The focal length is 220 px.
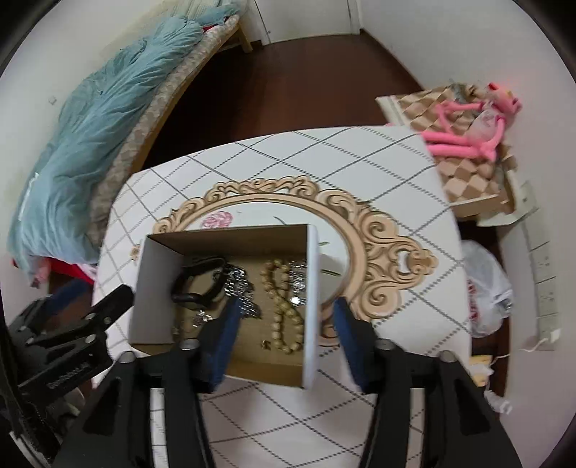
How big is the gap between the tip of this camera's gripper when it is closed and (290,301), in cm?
8.7

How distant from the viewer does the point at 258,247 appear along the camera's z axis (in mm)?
212

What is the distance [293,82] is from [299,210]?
1.26 metres

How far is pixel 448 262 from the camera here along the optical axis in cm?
19.1

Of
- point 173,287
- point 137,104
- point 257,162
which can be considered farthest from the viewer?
point 137,104

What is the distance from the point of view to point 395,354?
0.224ft

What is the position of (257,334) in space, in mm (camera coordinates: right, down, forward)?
(-30, 92, 213)

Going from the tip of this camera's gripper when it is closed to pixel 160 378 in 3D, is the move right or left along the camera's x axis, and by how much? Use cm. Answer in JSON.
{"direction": "left", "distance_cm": 4.9}

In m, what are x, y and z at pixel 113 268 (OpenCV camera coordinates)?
(-0.302, 0.041, 0.300)

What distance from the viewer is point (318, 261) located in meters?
0.16

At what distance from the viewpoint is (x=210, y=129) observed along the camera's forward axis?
1.06 m

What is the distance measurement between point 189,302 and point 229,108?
1265 mm

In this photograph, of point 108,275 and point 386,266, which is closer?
point 386,266

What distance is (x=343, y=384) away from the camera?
0.18 meters

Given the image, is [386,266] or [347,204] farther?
[347,204]

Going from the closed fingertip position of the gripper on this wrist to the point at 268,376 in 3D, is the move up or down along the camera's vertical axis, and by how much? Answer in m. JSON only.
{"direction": "down", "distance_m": 0.065}

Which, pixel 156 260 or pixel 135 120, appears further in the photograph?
pixel 135 120

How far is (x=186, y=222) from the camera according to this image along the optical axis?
28.7cm

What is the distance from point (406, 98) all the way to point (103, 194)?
956 millimetres

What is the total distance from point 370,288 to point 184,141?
127.9 centimetres

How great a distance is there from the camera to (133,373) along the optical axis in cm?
5.6

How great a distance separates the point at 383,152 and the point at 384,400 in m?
0.28

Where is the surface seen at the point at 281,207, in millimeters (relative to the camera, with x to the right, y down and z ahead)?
(-6, -43, 259)

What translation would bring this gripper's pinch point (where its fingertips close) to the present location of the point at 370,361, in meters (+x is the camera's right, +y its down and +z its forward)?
(0.031, 0.007, -0.058)

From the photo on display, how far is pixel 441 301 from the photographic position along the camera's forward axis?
0.593 ft

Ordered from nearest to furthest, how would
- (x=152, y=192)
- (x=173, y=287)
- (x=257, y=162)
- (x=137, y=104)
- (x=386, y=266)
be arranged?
1. (x=386, y=266)
2. (x=173, y=287)
3. (x=257, y=162)
4. (x=152, y=192)
5. (x=137, y=104)

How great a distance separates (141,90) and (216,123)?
2.107 ft
